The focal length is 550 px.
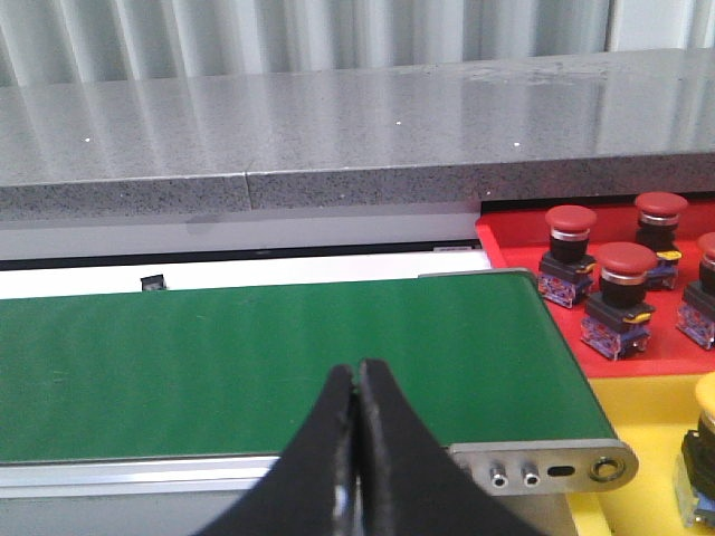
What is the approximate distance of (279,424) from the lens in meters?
0.27

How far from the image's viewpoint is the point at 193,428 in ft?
0.88

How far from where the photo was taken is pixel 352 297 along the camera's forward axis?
36.2 cm

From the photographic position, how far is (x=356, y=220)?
56.4 centimetres

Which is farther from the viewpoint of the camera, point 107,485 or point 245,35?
point 245,35

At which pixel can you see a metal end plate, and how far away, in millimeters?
[547,465], 243 millimeters

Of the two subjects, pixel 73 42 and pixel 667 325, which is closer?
pixel 667 325

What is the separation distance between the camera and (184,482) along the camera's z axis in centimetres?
25.4

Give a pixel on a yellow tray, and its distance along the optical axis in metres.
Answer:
(644, 430), 0.336 metres

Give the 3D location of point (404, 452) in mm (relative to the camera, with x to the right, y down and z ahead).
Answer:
(7, 28, 78)

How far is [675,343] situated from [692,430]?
137 mm

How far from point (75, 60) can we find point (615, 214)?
103.1cm

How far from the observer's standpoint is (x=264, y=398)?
283 mm

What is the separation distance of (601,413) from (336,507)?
0.759 ft

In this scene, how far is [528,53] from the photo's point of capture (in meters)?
0.96

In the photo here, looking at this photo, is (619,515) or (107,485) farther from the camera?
(619,515)

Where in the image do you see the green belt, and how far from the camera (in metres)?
(257,357), 0.312 metres

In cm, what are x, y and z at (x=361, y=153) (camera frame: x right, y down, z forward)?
(0.8, -10.2, 55.2)

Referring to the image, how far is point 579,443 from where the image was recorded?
0.24 meters

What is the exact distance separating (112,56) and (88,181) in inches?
26.29

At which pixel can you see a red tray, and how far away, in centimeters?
[525, 252], 54.1 centimeters
